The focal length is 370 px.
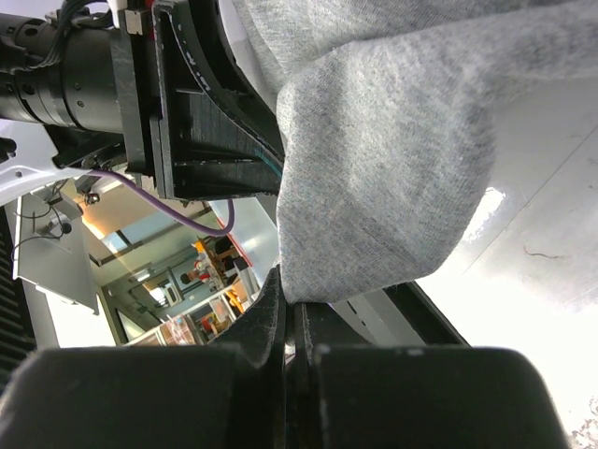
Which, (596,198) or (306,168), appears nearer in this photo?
(596,198)

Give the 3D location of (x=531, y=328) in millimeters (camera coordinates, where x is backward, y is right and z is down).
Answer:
(-133, 86, 38)

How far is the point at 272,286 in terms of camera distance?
120 mm

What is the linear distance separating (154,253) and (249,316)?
5343 millimetres

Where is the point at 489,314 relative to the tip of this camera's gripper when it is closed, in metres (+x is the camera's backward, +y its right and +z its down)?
(-0.001, 0.081, 0.016)

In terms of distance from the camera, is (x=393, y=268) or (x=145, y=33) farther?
(x=145, y=33)

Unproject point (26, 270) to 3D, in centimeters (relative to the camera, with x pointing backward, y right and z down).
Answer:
(-68.5, -51.3, 8.6)

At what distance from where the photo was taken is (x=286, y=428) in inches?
2.77

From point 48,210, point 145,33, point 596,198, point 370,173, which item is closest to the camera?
point 596,198

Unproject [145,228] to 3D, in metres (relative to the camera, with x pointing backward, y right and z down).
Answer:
(-5.306, -2.214, 0.046)

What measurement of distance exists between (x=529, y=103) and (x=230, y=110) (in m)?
0.143

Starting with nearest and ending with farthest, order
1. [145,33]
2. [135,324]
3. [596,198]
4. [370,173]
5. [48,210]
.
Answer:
[596,198]
[370,173]
[145,33]
[48,210]
[135,324]

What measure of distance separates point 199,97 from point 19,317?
13.905 ft

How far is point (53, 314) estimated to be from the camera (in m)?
3.789

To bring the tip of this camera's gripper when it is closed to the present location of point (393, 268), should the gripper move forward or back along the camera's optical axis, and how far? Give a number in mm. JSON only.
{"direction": "back", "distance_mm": 29}

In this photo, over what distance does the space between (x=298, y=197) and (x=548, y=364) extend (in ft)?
0.363

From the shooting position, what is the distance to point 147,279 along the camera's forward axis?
4.831 metres

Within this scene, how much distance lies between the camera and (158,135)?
19.5cm

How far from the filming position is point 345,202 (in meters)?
0.121

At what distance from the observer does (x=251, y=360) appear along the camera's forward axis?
0.041 metres

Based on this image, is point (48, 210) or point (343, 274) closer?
point (343, 274)

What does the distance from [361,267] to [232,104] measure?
0.407ft

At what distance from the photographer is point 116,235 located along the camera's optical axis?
5.276 m

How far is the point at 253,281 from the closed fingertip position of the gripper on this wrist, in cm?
69.5

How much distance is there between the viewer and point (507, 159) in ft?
0.351

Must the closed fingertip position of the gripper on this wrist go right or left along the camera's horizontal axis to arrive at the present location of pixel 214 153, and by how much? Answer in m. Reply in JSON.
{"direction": "left", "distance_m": 0.047}
